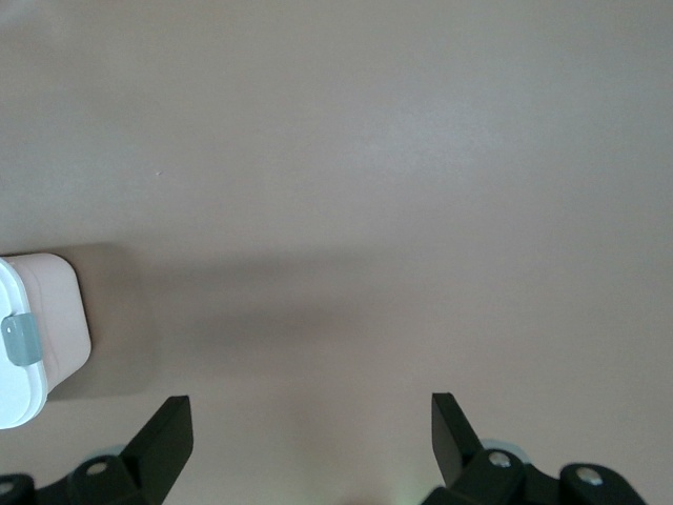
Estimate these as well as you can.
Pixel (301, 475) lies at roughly 674 mm from the camera.
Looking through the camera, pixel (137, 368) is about 664 mm away.
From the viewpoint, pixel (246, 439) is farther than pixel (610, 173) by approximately 108 mm.
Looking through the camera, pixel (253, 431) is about 668 mm away.
